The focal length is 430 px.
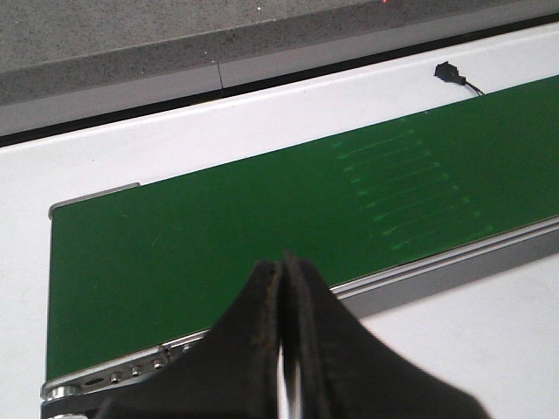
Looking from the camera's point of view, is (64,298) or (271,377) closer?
(271,377)

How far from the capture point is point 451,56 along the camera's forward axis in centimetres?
59.3

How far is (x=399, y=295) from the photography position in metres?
0.370

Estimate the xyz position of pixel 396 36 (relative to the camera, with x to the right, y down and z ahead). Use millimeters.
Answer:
(157, -208, 581)

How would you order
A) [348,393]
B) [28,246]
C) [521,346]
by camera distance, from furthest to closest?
[28,246]
[521,346]
[348,393]

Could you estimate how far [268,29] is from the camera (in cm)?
50.8

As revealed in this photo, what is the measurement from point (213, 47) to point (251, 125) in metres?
0.101

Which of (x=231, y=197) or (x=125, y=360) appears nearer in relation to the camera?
(x=125, y=360)

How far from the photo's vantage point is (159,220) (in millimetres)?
358

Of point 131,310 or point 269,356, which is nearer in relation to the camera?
point 269,356

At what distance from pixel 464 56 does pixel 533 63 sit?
8.7 cm

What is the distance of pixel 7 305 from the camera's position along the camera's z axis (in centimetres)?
38.8

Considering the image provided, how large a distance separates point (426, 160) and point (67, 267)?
12.23 inches

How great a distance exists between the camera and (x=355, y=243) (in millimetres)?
332

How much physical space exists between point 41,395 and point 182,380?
0.272m

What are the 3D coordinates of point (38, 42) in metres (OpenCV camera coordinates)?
(-0.274, -0.168, 0.491)

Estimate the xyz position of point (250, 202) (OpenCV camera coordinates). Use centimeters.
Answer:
(-2.6, 1.1, 36.4)

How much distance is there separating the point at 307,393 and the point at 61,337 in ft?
0.925

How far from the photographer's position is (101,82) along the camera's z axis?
0.503 metres

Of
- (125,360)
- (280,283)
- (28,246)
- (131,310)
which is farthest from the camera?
(28,246)

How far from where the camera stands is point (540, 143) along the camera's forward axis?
15.17 inches

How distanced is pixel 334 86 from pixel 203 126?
0.585ft

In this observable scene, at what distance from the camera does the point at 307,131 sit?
0.514 m
